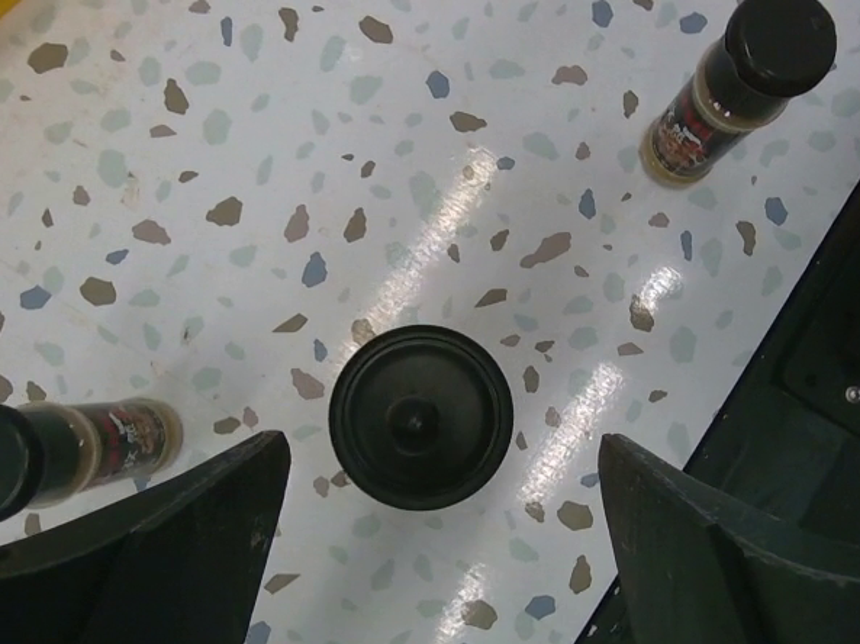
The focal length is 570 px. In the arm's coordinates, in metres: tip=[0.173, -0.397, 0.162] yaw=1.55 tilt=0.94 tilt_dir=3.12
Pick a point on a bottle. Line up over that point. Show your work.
Bottle: at (775, 51)
Spot straight below the gripper: (446, 439)
Gap right in the picture ≈ 0.117 m
Gap up in the picture ≈ 0.137 m
Picture right, in the arm's axes = (cos(yaw), sin(yaw)) = (cos(1.55), sin(1.55)) = (0.021, 1.000)
Picture up, in the arm's axes = (-sin(yaw), cos(yaw)) = (-1.000, 0.021)
Move = gap right * picture right + gap up * picture up = 0.117 * (0.021, 1.000) + 0.137 * (-1.000, 0.021) = (-0.135, 0.120) m
New position = tip + move = (0.173, -0.397) + (-0.135, 0.120) = (0.038, -0.277) m
Distance to move = sqrt((-0.135)^2 + 0.120^2) = 0.181 m
Lined up already (within 0.02 m)? 0.181 >= 0.02, so no
